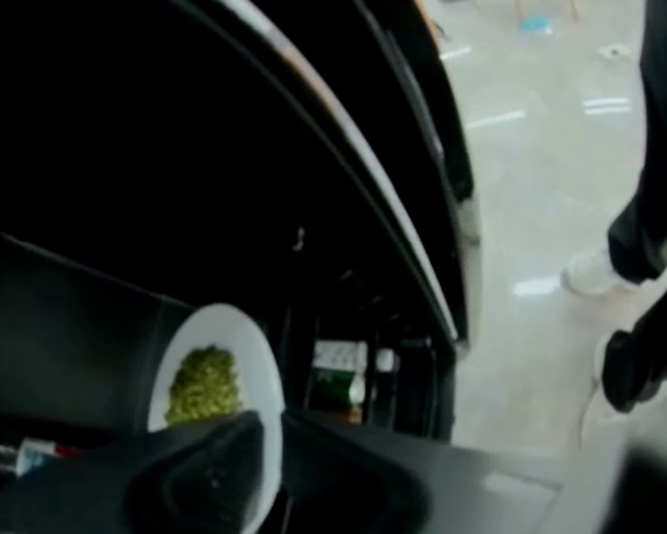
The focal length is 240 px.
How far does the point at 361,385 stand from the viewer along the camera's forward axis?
1.390 feet

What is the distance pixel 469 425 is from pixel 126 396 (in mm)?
739

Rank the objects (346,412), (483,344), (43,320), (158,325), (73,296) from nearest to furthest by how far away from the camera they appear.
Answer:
(43,320), (73,296), (158,325), (346,412), (483,344)

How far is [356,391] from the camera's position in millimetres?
413

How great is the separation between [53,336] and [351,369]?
1.504ft

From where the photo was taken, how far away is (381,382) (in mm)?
458

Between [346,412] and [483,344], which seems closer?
[346,412]

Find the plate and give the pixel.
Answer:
[256,363]

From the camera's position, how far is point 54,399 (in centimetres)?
12.0

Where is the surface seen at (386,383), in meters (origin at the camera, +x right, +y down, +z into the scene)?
(0.116, 0.230, 0.461)

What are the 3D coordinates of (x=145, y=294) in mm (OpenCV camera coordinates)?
(-240, 32, 245)

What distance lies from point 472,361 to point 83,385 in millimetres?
776

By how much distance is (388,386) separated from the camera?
46.3cm

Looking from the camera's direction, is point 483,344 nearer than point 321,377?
No

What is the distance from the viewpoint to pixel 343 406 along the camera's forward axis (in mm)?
416

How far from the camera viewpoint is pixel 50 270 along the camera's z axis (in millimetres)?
148

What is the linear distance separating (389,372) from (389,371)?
0.013 m

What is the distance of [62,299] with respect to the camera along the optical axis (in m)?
0.155
